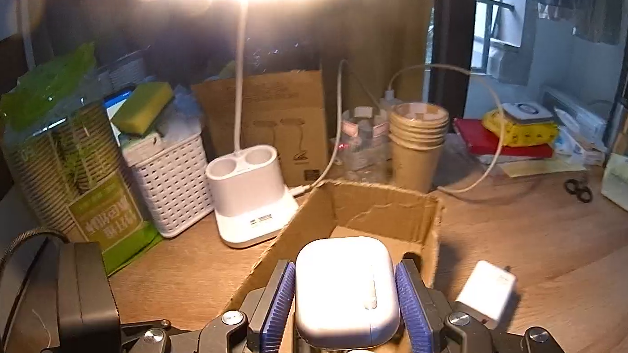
the white rounded earbud case at column 344, row 285 span across = 0.041 m.
the white charger at column 486, row 294 or the box at column 380, row 209 nearer camera = The white charger.
the white rounded earbud case at column 344, row 285 distance to camera = 0.108 m.
